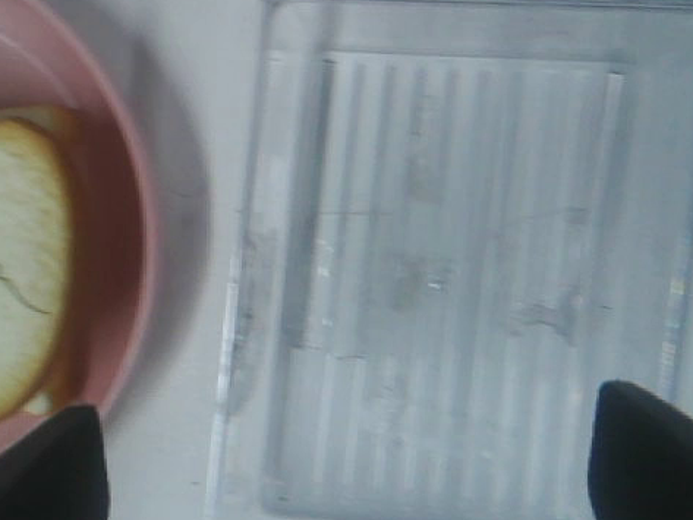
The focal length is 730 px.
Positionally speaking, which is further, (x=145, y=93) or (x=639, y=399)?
(x=145, y=93)

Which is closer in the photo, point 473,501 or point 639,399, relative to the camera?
point 639,399

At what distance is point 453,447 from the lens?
268 millimetres

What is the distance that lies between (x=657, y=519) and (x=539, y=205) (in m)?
0.173

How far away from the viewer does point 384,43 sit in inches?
10.28

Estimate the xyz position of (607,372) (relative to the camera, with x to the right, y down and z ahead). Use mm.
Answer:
(92, 40, 262)

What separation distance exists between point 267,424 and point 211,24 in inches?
5.83

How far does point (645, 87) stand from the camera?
25.7 cm

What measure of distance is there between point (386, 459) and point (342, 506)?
0.024 metres

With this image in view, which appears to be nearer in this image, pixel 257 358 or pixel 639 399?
pixel 639 399

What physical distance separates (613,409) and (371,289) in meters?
0.160

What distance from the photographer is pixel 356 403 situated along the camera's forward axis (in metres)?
0.269

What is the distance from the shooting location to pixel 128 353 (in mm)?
249

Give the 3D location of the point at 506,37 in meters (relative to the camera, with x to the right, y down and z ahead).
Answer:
(0.056, -0.078, 0.258)

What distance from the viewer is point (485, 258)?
0.264 m

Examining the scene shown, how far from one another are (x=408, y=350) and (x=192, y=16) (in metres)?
0.145

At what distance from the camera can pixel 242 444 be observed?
0.274m

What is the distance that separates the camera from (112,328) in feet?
0.851

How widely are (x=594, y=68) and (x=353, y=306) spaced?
119mm

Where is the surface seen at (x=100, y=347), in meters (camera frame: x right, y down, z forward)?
(-0.088, 0.031, 0.262)

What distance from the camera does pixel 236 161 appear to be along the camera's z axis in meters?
0.268
